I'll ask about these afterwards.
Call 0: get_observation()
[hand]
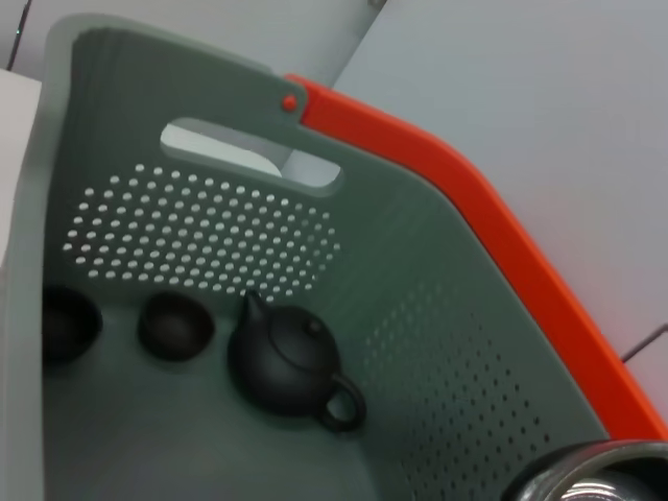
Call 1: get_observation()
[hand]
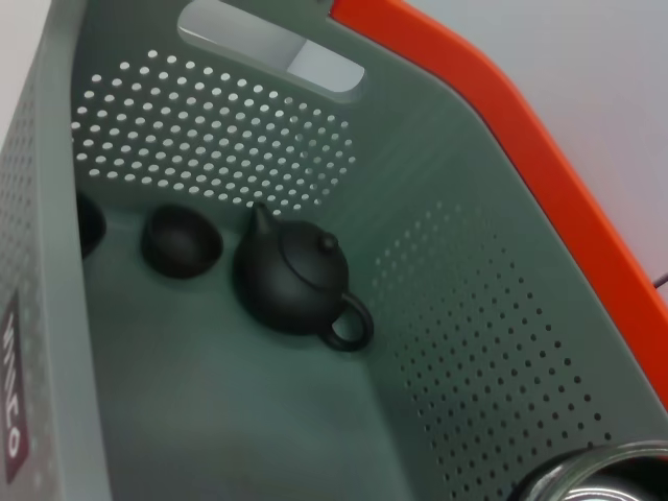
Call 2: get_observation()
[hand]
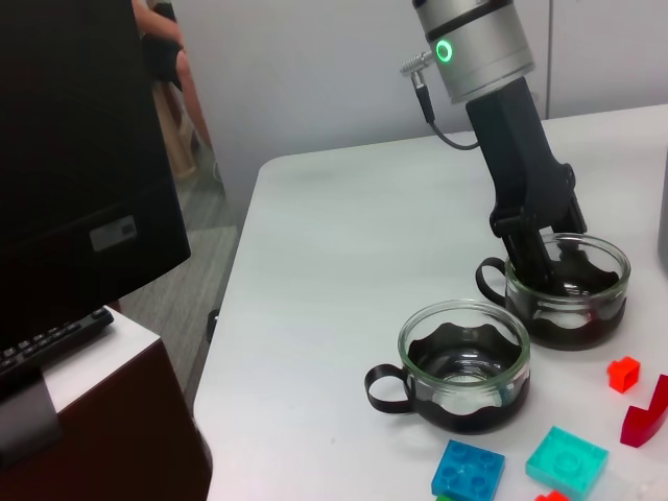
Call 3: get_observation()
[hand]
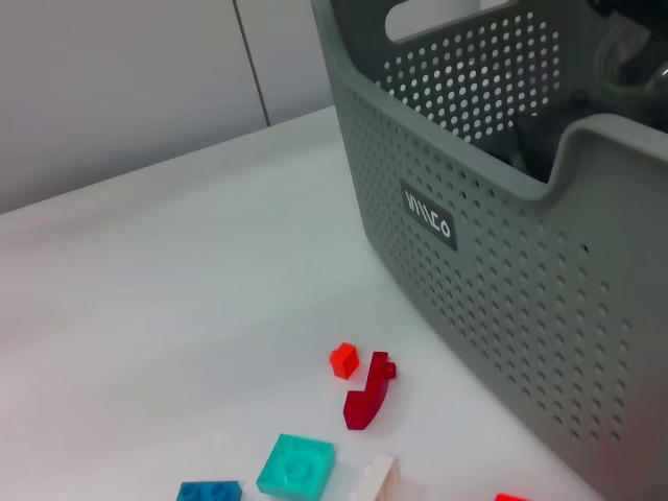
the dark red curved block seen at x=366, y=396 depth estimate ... 354 mm.
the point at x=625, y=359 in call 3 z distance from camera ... 224 mm.
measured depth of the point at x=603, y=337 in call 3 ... 229 mm.
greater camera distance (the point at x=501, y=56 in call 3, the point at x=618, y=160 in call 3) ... The point at x=501, y=56 in call 3.
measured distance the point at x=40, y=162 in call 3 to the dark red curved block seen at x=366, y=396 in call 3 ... 510 mm.
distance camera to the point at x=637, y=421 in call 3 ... 234 mm.
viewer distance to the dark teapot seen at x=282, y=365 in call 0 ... 396 mm.
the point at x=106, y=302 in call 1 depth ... 342 mm.
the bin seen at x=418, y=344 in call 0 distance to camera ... 410 mm.
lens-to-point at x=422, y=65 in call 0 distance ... 548 mm.
